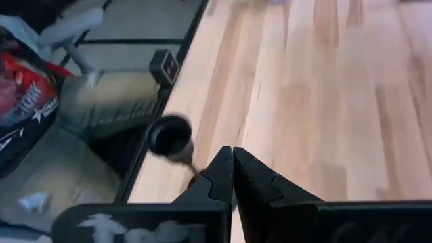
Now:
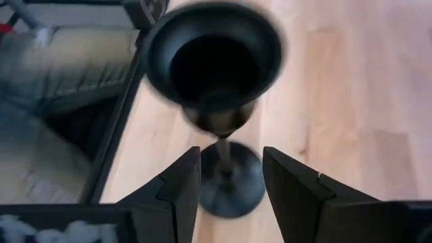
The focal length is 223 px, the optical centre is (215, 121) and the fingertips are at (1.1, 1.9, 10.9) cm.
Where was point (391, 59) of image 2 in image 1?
[342, 110]
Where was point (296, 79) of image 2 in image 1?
[268, 123]
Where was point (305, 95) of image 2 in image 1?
[273, 135]
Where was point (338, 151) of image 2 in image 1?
[293, 179]
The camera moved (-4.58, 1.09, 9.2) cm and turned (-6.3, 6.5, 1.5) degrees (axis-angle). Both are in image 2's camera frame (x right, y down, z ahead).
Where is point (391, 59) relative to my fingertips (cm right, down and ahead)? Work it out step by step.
In image 1: (342, 110)
Lens distortion: small
Without the rotation = (342, 110) rotated by (6.3, -6.5, -1.5) degrees = (311, 84)
Parallax in x = 311 - 391 = -80 px
Pixels from centre = 311 - 215 = 96 px
Depth = (focal length * move right - pixels from centre * move ahead) / parallax = (223 * (-4.58) - 96 * 9.2) / (-80) = (-1021.34 - 883.2) / (-80) = -1904.54 / (-80) = 23.8 cm
Right of the camera ~ 19.1 cm
Down from the camera ~ -6.8 cm
Offset = (right, down, depth) - fingertips = (19.1, -6.8, 23.8) - (1.1, 1.9, 10.9) = (18.0, -8.7, 12.9) cm
Is that point where the fingertips would close? no
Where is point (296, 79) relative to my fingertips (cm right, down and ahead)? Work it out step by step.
In image 1: (268, 123)
Lens distortion: small
Without the rotation = (268, 123) rotated by (6.3, -6.5, -1.5) degrees = (242, 98)
Parallax in x = 242 - 296 = -54 px
Pixels from centre = 242 - 215 = 27 px
Depth = (focal length * move right - pixels from centre * move ahead) / parallax = (223 * (-4.58) - 27 * 9.2) / (-54) = (-1021.34 - 248.4) / (-54) = -1269.74 / (-54) = 23.5 cm
Right of the camera ~ 8.7 cm
Down from the camera ~ -4.5 cm
Offset = (right, down, depth) - fingertips = (8.7, -4.5, 23.5) - (1.1, 1.9, 10.9) = (7.6, -6.4, 12.6) cm
Is that point where the fingertips would close? no
